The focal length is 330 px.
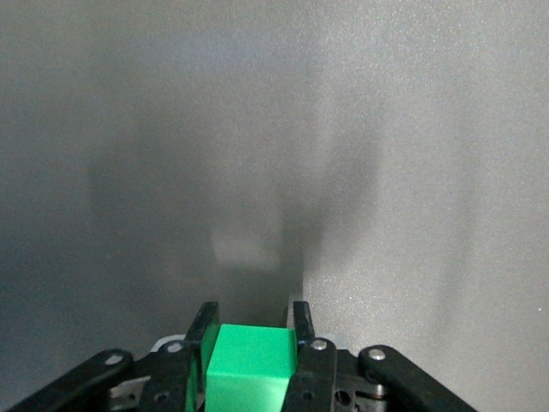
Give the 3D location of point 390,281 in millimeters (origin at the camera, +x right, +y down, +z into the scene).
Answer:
(57, 36, 165)

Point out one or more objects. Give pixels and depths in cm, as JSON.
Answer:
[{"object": "cube", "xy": [251, 361], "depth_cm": 12.4}]

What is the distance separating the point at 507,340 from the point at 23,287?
25.9 centimetres

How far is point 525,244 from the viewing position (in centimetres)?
15.6

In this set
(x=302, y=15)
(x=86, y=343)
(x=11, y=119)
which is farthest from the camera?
(x=86, y=343)

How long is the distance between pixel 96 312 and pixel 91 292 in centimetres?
1.2

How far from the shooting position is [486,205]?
0.155 metres

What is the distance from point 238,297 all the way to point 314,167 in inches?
3.05

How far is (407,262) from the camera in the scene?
0.534ft

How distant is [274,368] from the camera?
12.1cm

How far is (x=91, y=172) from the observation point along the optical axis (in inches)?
6.60

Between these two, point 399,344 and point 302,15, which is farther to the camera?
point 399,344

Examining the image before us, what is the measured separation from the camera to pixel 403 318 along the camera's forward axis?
0.168 meters

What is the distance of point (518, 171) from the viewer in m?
0.150

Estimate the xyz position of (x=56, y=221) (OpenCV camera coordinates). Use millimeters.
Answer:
(-117, 6, 174)

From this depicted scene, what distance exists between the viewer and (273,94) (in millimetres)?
153

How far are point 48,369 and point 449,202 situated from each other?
238 millimetres

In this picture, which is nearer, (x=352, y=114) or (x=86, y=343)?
(x=352, y=114)
